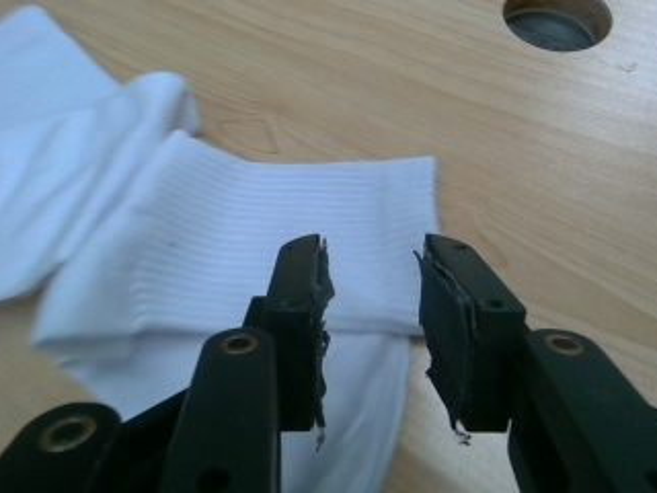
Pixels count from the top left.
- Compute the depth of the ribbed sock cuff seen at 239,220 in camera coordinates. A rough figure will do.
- 0.17 metres
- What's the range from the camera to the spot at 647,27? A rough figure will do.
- 0.20 metres
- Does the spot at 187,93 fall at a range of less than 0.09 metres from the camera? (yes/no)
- no
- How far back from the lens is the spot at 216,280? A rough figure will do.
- 0.16 metres
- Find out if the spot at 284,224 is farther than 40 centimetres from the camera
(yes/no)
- no
